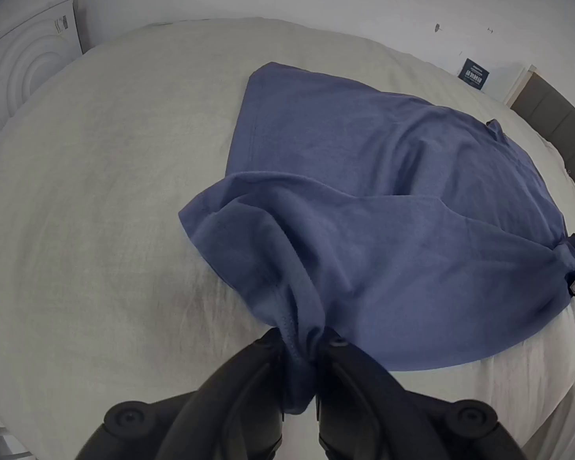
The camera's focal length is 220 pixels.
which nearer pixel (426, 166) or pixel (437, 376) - pixel (437, 376)
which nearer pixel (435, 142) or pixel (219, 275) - pixel (219, 275)
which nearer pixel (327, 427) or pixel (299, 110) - pixel (327, 427)
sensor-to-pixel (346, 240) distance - 14.8 centimeters
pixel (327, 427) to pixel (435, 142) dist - 28.2 centimeters
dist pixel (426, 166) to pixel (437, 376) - 18.7 centimeters
